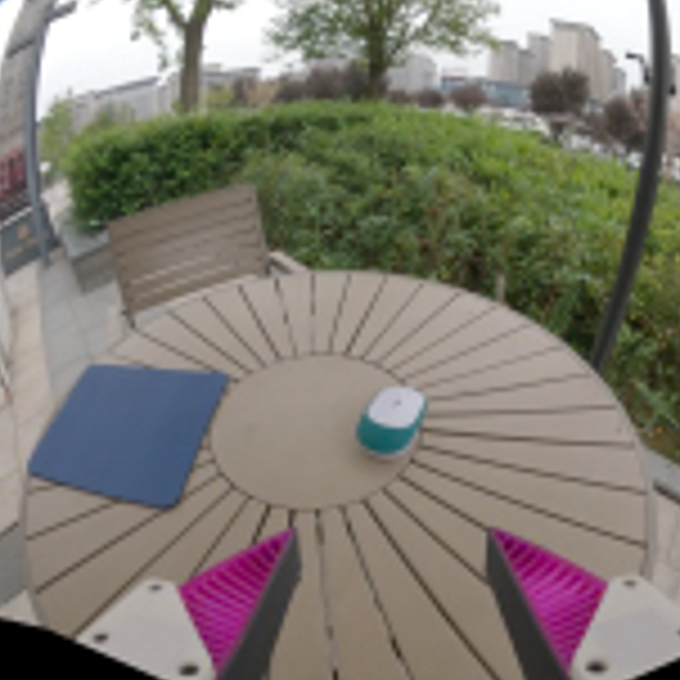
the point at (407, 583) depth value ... 27 cm
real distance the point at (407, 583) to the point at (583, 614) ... 23 cm
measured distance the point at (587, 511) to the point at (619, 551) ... 6 cm
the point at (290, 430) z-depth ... 42 cm
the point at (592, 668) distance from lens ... 5 cm
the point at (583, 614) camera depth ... 7 cm
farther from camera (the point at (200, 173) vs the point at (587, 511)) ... the point at (200, 173)
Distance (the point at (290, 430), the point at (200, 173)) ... 335 cm
